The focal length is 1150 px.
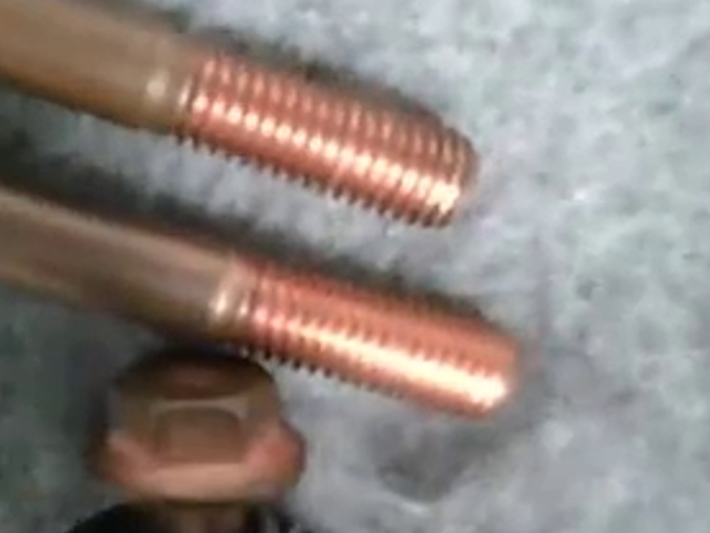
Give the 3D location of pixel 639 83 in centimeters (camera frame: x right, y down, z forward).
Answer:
(2.4, -1.5, 10.2)

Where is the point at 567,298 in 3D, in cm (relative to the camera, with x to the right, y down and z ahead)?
(1.9, 0.3, 10.6)

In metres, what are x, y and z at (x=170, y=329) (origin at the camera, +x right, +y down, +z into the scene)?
(-0.016, 0.005, 0.097)

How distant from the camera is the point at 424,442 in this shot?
10.8 centimetres

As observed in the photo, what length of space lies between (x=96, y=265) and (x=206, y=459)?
0.76 inches

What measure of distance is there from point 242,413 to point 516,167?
3.2 cm

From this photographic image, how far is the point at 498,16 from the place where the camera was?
0.326 ft

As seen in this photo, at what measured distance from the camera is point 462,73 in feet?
0.33

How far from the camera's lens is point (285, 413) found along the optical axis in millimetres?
105

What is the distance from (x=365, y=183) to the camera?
97mm

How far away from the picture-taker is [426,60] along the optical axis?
3.93 inches

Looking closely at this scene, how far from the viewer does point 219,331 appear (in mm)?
97

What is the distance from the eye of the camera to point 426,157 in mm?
97

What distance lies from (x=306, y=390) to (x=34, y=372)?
0.03 meters

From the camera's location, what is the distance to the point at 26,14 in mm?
88

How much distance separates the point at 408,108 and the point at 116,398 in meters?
0.04
